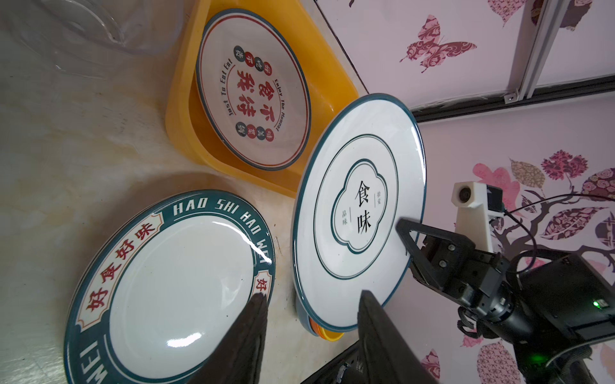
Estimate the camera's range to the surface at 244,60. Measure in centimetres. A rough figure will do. The surface at 244,60 sits about 29 cm away.
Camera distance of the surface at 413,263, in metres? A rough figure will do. I'd estimate 0.26 m.
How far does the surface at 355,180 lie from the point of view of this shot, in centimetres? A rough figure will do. It's roughly 20 cm from the lens.
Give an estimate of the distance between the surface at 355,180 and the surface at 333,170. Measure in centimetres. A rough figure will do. 4 cm or so.
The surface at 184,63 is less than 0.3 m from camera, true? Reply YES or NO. YES
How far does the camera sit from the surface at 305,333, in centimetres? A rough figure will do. Its depth is about 41 cm.
